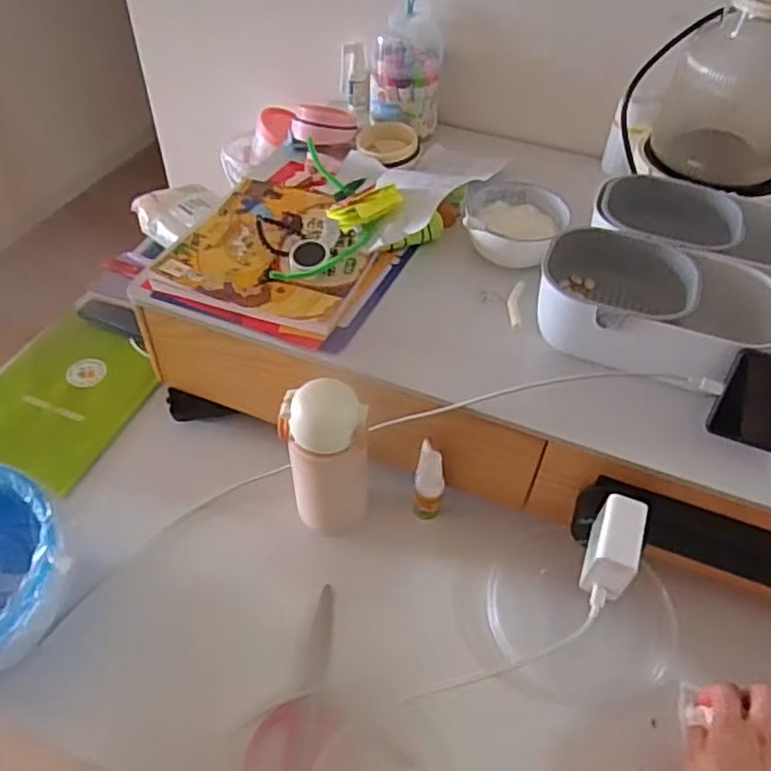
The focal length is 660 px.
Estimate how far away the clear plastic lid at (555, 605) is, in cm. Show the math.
Edge pixels: (487, 627), (679, 627)
Actual span ≈ 18.3 cm
Span in pixels = 679 - 487 = 192 px
Distance = focal length * actual span / span in pixels = 660 * 18.3 / 192 = 62.9 cm
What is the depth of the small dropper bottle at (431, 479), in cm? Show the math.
Edge pixels: (428, 439), (428, 519)
Actual span ≈ 8.1 cm
Span in pixels = 519 - 439 = 80 px
Distance = focal length * actual span / span in pixels = 660 * 8.1 / 80 = 66.8 cm
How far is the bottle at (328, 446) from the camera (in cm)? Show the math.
Edge pixels: (321, 378), (324, 533)
Actual span ≈ 14.6 cm
Span in pixels = sqrt((324 - 321)^2 + (533 - 378)^2) = 155 px
Distance = focal length * actual span / span in pixels = 660 * 14.6 / 155 = 62.2 cm
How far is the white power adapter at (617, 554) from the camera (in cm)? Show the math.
Edge pixels: (629, 497), (605, 600)
Actual span ≈ 8.5 cm
Span in pixels = sqrt((629 - 605)^2 + (600 - 497)^2) = 106 px
Distance = focal length * actual span / span in pixels = 660 * 8.5 / 106 = 52.9 cm
